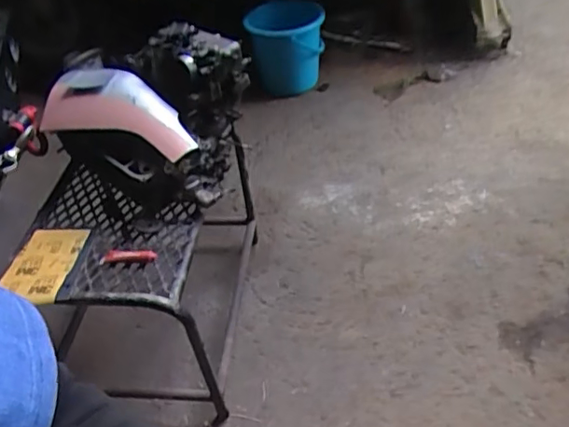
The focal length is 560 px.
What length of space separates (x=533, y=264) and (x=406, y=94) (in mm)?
1045

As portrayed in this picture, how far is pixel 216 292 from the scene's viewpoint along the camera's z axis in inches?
67.93

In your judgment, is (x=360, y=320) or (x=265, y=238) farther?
(x=265, y=238)

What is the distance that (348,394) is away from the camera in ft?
4.68

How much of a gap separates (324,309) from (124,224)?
2.154 ft

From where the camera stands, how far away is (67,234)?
124.3 centimetres

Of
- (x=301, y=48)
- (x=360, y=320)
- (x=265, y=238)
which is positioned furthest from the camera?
(x=301, y=48)

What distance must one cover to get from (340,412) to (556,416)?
520 mm

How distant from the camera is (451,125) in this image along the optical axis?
2347 mm

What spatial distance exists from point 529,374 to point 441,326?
24.7 centimetres

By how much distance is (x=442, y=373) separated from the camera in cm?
146.7

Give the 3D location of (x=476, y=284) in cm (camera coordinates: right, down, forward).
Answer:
(56.9, 21.2, 167.2)

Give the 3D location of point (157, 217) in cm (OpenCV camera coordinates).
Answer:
(-28.6, 0.9, 126.6)

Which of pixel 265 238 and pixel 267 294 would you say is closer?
pixel 267 294

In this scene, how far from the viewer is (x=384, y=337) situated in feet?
5.10

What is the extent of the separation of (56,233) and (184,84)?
438 millimetres

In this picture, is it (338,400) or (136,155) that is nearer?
(136,155)

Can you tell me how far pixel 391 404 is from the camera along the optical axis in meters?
1.41

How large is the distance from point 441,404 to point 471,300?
0.35m

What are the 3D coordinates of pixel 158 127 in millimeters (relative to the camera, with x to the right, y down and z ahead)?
(-271, -185, 1207)

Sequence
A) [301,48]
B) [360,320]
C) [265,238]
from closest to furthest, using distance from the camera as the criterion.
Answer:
[360,320] → [265,238] → [301,48]

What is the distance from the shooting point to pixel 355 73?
8.799 ft

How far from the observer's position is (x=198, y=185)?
1247 mm
